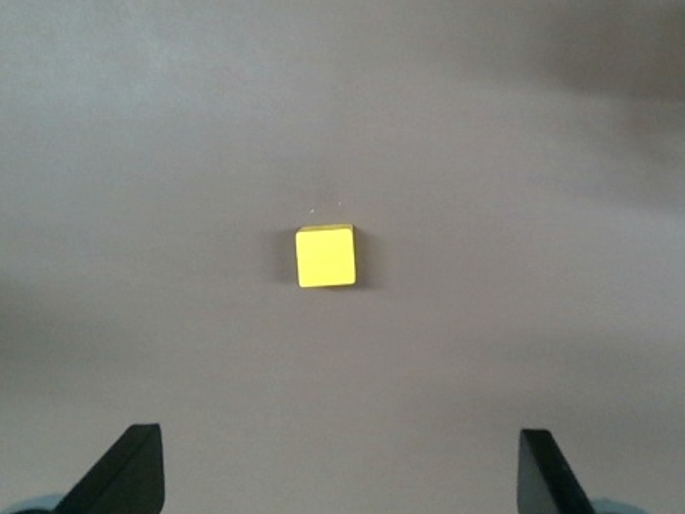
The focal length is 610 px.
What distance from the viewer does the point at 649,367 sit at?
0.584m

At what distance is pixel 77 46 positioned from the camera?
0.576 m

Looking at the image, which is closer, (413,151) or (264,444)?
(413,151)

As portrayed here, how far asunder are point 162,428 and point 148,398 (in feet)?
0.109

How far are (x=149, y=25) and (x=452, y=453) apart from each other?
0.506 metres

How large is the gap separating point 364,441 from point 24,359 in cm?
34.4

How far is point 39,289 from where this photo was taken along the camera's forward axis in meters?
0.611

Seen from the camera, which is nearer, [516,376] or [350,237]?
[350,237]

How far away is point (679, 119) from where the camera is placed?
21.60 inches

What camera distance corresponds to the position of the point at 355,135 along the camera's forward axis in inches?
22.48

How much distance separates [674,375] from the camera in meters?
0.583

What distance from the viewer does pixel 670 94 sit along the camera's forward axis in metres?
0.546

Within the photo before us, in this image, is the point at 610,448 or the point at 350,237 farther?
the point at 610,448

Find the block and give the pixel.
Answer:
(325,256)

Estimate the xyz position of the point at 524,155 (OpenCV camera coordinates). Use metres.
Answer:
(0.174, -0.096, 0.563)

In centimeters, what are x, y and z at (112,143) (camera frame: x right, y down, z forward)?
(-21.8, -10.9, 58.6)

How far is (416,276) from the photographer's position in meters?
0.586

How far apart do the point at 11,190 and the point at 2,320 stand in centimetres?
12.8
